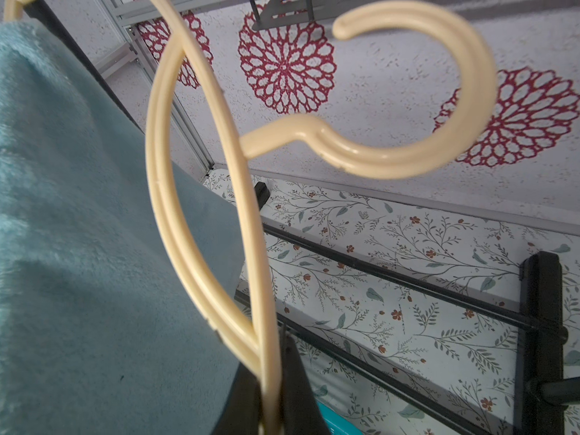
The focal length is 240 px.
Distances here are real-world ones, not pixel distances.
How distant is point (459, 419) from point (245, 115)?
25.87 inches

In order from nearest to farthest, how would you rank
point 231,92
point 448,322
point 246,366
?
point 246,366
point 448,322
point 231,92

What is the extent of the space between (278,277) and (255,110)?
0.381 meters

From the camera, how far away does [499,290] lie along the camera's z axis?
1.421 feet

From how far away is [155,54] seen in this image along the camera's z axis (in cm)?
58.8

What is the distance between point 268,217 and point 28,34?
0.535 meters

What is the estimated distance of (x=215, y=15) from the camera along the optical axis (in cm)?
45.4

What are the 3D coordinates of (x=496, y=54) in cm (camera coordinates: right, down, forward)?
(28.1, -20.8, 35.1)

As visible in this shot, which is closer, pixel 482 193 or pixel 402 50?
pixel 402 50

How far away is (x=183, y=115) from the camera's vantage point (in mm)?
711

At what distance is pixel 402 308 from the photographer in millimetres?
448

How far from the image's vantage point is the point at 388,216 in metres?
0.557

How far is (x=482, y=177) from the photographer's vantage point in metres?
0.495

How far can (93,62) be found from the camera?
510 mm

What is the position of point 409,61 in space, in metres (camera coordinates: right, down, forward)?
(0.186, -0.228, 0.393)

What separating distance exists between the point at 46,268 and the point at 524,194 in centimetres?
66.6

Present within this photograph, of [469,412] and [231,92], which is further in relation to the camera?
[231,92]
